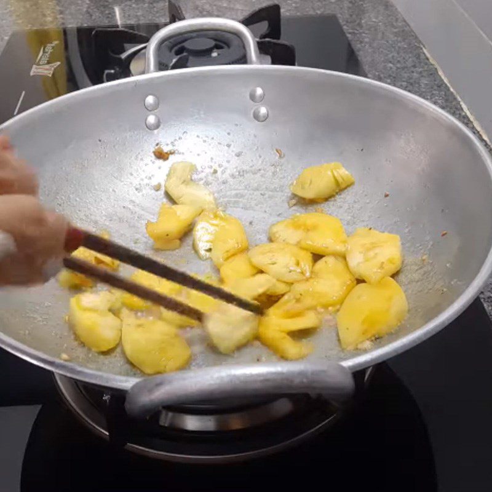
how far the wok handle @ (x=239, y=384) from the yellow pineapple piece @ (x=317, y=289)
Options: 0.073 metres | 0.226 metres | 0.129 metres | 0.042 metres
0.226 metres
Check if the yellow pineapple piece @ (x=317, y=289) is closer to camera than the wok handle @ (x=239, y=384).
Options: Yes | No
No
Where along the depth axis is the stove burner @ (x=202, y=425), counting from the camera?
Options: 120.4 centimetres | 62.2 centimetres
62.2 centimetres
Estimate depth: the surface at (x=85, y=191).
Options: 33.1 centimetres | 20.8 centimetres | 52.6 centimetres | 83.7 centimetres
83.7 centimetres
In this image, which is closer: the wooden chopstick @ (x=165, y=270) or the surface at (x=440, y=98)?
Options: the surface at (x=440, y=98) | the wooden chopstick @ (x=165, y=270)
the wooden chopstick @ (x=165, y=270)
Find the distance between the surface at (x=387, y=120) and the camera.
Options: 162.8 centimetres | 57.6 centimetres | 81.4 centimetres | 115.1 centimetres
81.4 centimetres
